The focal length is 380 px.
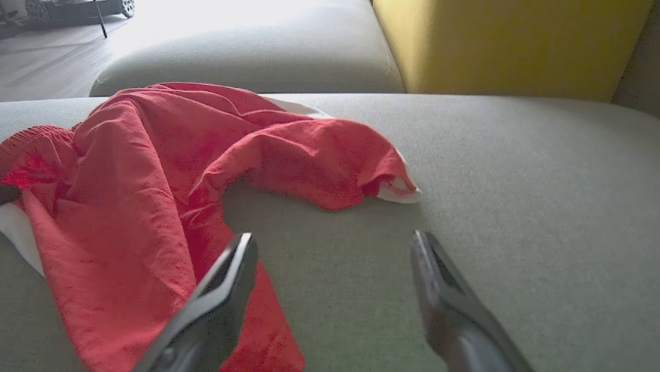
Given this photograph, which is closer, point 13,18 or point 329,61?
point 329,61

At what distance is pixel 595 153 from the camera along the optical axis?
354 millimetres

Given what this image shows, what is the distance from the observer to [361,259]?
238 millimetres

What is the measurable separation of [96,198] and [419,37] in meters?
0.541

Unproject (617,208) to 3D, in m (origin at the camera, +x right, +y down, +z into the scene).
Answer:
(0.215, 0.017, 0.281)

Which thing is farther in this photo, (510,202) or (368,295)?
(510,202)

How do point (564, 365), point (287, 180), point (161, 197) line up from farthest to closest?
point (287, 180) > point (161, 197) > point (564, 365)

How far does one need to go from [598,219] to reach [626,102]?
0.425 m

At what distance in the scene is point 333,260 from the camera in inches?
9.38

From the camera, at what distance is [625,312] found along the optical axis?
0.205 meters

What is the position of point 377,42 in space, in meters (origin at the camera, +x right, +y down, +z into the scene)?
(0.100, -0.303, 0.822)

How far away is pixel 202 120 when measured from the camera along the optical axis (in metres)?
0.302

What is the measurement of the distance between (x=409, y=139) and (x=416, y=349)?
22.2 centimetres

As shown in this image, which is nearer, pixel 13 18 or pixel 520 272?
pixel 520 272

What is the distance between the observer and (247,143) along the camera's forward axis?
0.854ft

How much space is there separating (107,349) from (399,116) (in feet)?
1.113

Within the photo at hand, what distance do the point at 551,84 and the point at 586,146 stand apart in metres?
0.256

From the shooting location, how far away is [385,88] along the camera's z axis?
0.674m

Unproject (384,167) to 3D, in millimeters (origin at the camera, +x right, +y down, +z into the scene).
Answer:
(37, -12, 262)

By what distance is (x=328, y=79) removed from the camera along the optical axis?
2.154 feet

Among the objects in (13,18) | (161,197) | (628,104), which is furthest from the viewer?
(13,18)

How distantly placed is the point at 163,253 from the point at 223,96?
189 mm

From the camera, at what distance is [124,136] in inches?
9.87
